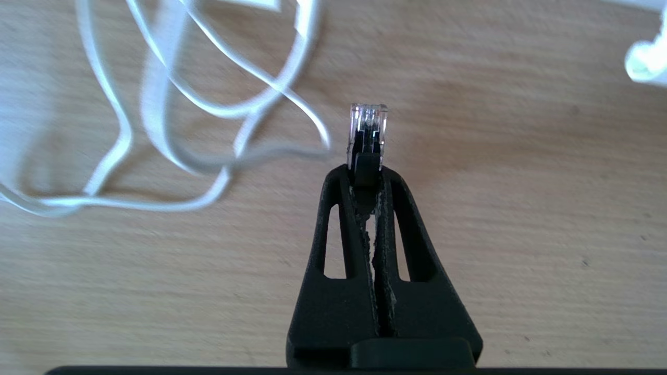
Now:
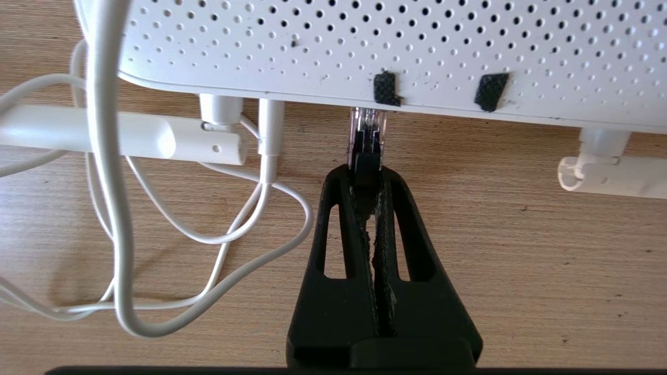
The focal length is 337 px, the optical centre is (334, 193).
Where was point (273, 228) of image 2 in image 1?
[298, 114]
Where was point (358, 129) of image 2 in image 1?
on the gripper
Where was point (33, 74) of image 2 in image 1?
out of view
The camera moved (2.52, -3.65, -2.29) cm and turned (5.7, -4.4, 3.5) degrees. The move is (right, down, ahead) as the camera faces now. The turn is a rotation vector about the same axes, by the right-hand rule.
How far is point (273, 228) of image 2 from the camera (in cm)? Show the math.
In image 1: (298, 114)
Lens distortion: small
With the camera's turn undone = (298, 114) rotated by (-5.7, 4.4, -3.5) degrees = (321, 151)
Disparity in y = 151 - 228 = -77 px
Pixels from centre = 151 - 193 = -42 px
Depth = (focal length · move down - pixels from centre · move ahead) / disparity = (337 · (-3.65) - (-42) · (-2.29)) / (-77) = (-1230.05 - 96.18) / (-77) = -1326.23 / (-77) = 17.2 cm
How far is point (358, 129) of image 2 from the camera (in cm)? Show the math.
In image 1: it moves with the camera, so can't triangulate
Depth ≈ 12.3 cm
